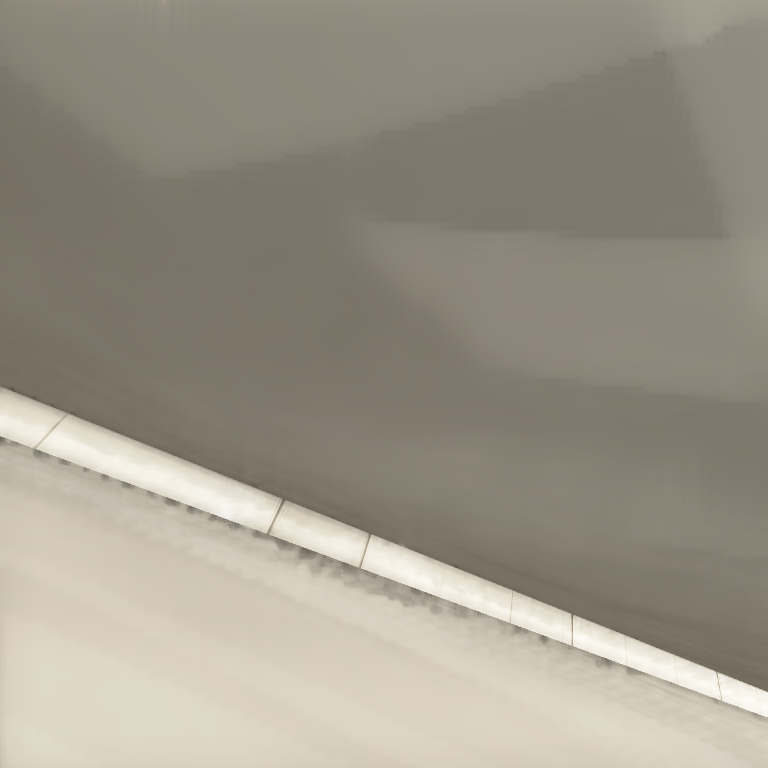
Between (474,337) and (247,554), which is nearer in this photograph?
(474,337)

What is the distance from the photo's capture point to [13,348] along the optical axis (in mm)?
356

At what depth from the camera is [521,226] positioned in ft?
0.24

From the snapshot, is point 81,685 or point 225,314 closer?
point 81,685

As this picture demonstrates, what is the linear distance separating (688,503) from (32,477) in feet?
1.33

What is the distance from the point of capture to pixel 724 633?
46.5 cm

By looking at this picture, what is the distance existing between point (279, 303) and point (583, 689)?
10.98 inches

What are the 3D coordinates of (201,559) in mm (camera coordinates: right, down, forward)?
(-86, 83, 144)

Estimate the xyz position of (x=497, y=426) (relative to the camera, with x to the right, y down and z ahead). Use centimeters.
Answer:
(5.8, 2.2, 15.6)

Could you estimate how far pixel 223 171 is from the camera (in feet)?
0.28

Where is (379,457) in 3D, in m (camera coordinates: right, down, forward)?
(-0.004, 0.064, 0.265)

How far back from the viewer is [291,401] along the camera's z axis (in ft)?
0.72

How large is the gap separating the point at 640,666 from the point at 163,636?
6.316 feet

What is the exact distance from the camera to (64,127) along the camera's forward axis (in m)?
0.09

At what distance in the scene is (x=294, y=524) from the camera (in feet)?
2.99

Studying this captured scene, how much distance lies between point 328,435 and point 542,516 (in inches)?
7.67

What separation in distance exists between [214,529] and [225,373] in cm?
23.1

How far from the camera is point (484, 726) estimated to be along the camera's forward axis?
0.07 metres

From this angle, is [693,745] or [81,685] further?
[693,745]

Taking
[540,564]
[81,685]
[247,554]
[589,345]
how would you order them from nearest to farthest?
[81,685], [589,345], [247,554], [540,564]

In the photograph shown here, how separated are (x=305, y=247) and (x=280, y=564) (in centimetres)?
24.5

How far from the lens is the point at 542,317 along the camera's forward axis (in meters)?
0.09

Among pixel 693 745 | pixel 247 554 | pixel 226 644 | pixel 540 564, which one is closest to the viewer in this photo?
pixel 226 644
